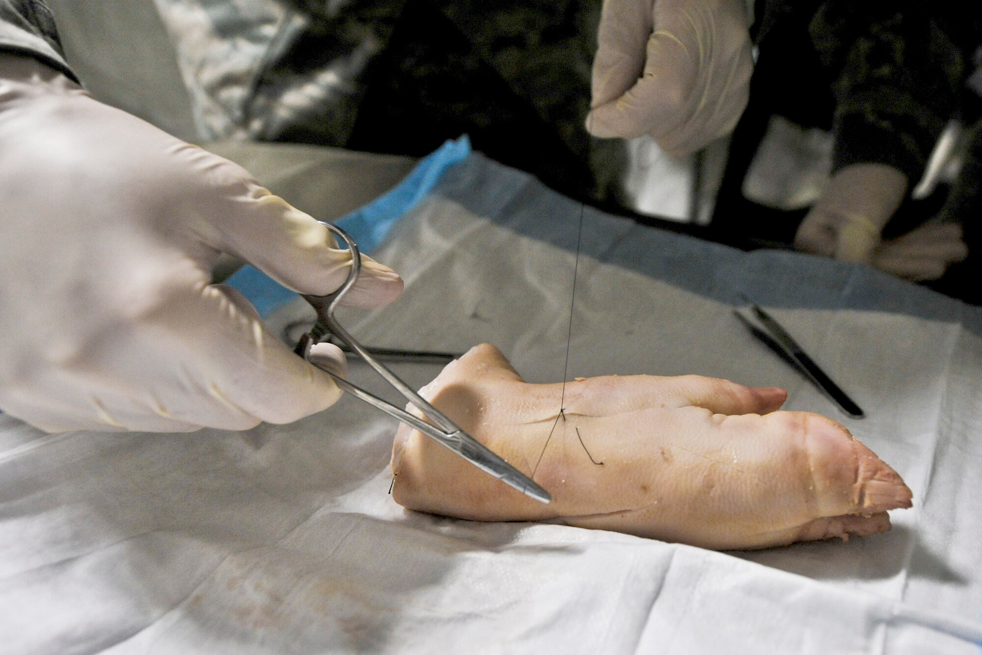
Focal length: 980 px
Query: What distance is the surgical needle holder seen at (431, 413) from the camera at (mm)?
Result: Its depth is about 371 millimetres.
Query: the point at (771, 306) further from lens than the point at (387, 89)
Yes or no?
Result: no
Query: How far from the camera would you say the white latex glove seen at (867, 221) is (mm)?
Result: 609 millimetres from the camera.
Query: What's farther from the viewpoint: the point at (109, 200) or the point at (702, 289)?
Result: The point at (702, 289), I'd say.
